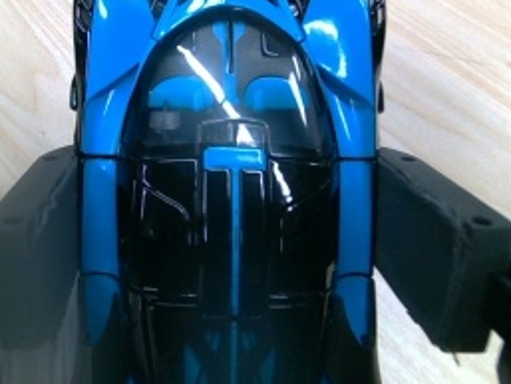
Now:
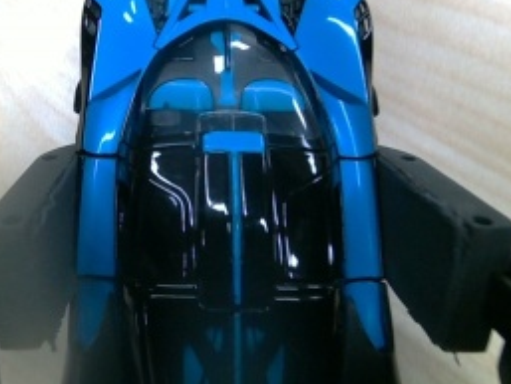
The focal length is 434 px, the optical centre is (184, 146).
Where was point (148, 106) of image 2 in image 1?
moved
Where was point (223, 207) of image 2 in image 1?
moved
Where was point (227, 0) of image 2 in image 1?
moved
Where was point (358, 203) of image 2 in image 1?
moved
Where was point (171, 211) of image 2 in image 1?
moved
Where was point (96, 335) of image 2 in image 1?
moved
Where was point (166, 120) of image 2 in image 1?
moved
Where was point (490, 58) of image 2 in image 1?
out of view
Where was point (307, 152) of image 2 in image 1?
moved
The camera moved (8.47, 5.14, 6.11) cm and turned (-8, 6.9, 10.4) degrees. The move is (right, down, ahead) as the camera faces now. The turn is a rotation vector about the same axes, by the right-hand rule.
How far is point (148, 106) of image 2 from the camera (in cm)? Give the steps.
Same point in image 1: it moved, so can't triangulate
Depth ≈ 8.2 cm
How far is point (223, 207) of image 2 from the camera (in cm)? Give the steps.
Same point in image 1: it moved, so can't triangulate
Depth ≈ 7.3 cm
